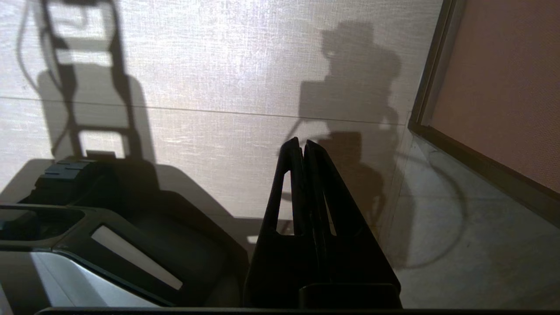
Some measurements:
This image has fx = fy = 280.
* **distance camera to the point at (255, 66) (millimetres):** 427
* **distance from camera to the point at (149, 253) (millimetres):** 330
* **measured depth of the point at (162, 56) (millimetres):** 424
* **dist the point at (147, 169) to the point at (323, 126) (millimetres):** 313
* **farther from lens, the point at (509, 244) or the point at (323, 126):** point at (509, 244)
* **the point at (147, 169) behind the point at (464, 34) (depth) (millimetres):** 142
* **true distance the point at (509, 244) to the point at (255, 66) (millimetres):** 606
